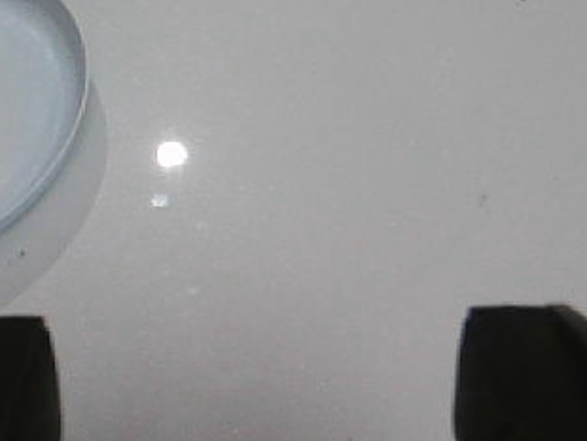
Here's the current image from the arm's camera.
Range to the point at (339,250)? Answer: 0.397 m
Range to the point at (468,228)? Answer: 0.401 m
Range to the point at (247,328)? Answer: 0.382 m
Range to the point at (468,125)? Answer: 0.424 m
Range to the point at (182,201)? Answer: 0.409 m
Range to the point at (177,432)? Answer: 0.363 m
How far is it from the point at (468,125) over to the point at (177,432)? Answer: 0.185 m
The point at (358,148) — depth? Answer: 0.420 m
